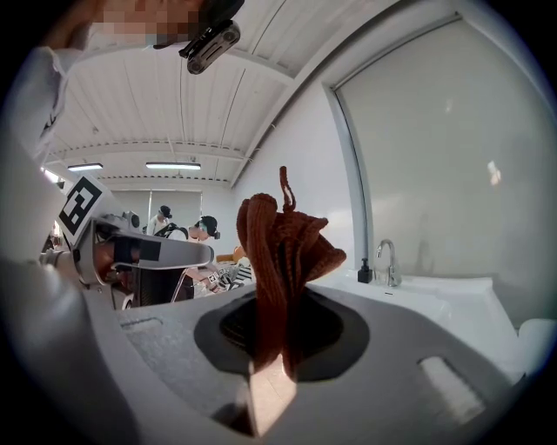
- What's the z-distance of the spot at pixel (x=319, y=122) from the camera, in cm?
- 104.9 cm
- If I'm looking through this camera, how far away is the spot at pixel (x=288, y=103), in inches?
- 60.0 in
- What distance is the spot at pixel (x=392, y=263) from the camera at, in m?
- 0.525 m
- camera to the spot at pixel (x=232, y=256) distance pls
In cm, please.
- 312.8 cm
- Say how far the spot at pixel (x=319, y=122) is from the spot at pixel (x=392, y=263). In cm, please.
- 127.3 cm
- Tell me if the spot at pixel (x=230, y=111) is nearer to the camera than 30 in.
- no
